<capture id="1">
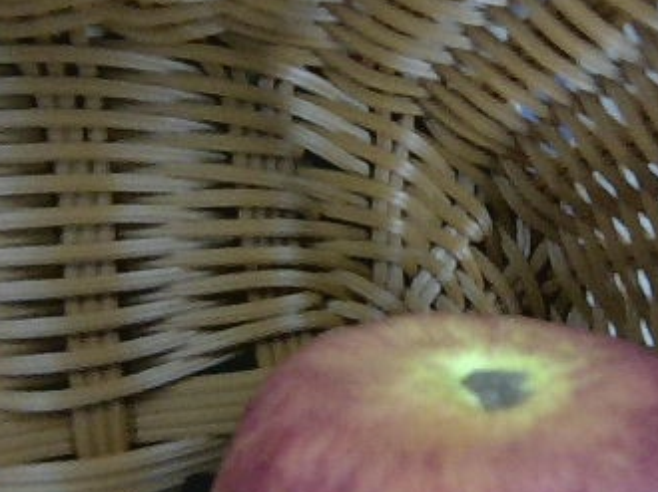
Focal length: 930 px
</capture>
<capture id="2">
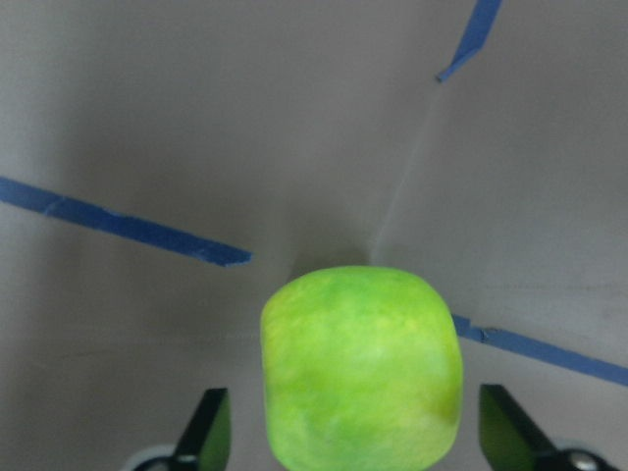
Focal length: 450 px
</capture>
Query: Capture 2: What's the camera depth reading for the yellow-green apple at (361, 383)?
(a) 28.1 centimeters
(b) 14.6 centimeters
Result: b
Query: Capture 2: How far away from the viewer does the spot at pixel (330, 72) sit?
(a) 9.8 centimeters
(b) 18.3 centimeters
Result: b
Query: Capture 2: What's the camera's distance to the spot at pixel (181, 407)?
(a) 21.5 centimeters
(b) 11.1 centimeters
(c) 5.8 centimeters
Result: a
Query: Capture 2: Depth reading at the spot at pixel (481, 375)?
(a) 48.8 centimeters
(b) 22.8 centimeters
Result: b
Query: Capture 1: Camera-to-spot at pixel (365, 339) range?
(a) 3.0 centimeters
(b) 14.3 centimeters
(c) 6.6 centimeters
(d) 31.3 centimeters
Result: b
